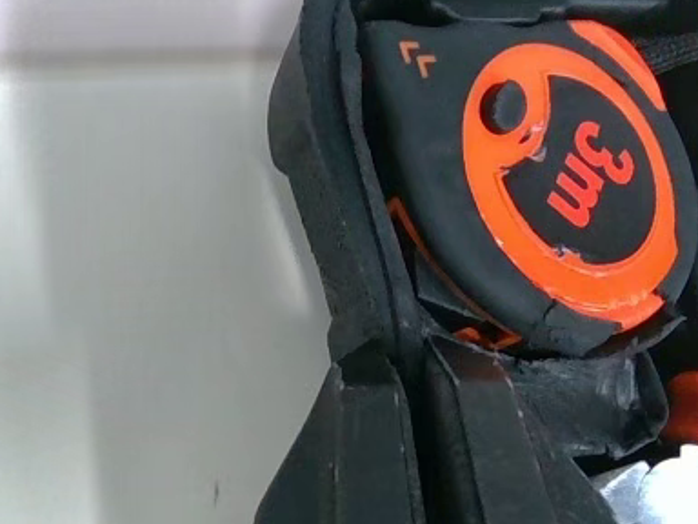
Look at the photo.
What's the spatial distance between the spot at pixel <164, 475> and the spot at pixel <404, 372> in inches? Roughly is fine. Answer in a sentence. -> distance from the spot at pixel <164, 475> to the spot at pixel <404, 372> is roughly 2 inches
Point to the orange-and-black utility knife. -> I don't see any orange-and-black utility knife in this image.
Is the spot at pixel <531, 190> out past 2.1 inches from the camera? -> Yes
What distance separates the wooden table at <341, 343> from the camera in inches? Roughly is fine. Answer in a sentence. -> I don't see the wooden table anywhere in the frame.
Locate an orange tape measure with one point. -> <566, 188>
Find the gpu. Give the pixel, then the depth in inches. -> I can't see the gpu here.
